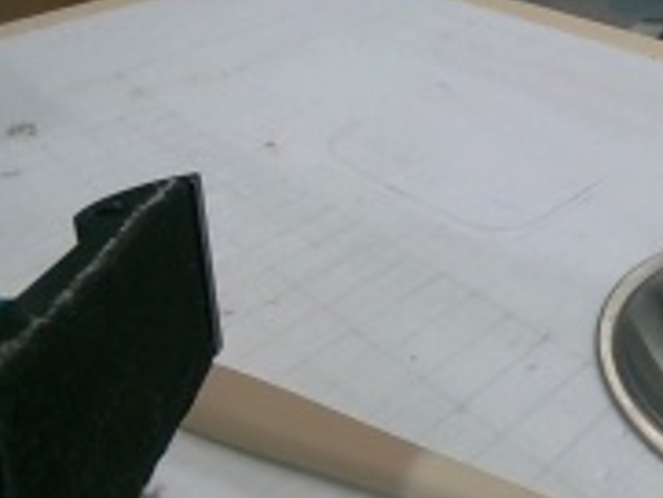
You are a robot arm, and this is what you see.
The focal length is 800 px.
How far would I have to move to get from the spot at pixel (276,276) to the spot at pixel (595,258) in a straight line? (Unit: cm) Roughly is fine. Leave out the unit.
14
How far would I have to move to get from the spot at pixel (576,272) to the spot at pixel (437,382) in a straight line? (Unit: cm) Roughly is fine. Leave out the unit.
8
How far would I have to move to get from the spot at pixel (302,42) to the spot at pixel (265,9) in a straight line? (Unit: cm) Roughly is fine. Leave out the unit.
9
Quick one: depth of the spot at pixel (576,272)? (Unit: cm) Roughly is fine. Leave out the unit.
33
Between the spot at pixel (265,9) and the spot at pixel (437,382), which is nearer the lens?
spot at pixel (437,382)
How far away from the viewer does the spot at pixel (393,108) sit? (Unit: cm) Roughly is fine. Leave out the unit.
48
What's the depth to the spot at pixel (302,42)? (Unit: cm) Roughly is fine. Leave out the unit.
58
